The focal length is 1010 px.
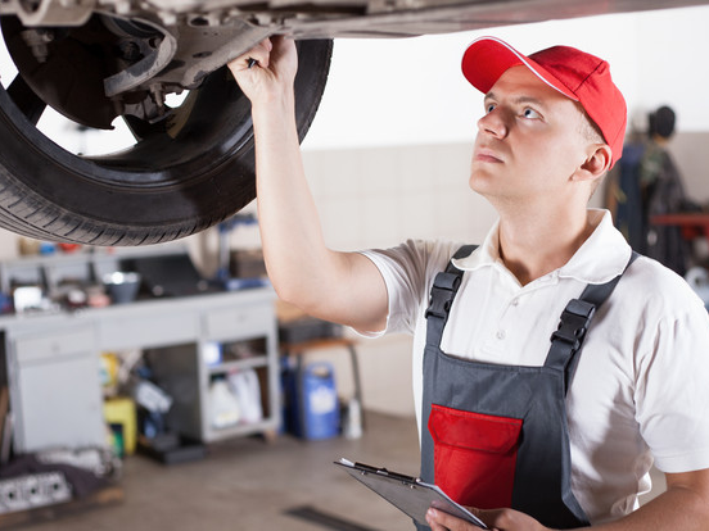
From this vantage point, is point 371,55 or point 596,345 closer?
point 596,345

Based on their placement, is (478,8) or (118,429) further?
(118,429)

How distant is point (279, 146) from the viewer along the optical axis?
147cm

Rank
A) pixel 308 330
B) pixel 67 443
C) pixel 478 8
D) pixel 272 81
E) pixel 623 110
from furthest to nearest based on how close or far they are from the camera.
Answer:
pixel 308 330, pixel 67 443, pixel 623 110, pixel 272 81, pixel 478 8

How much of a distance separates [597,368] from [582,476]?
0.17m

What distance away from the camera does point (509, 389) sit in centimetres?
158

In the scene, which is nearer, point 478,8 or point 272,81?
point 478,8

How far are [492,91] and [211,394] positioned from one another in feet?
13.0

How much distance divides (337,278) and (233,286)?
3814 millimetres

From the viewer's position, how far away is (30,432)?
15.4 ft

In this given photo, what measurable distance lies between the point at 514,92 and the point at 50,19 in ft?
2.61

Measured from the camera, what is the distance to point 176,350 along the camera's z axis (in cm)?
549

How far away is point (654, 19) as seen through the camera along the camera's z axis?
25.1ft

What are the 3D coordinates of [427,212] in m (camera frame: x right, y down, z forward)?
(0.49, -0.36, 6.79)

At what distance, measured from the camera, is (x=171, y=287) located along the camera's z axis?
531cm

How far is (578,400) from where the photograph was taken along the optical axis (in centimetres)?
152

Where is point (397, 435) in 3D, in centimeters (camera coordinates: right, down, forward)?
(24, 96, 569)

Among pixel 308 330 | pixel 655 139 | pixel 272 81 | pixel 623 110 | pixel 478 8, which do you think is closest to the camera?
pixel 478 8

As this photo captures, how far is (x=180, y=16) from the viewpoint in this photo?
1161 mm

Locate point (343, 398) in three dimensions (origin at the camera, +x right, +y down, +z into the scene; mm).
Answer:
(-68, 830, 6305)

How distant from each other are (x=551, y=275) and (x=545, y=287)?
0.02m

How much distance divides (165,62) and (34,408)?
369 cm

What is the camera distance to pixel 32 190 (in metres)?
1.35
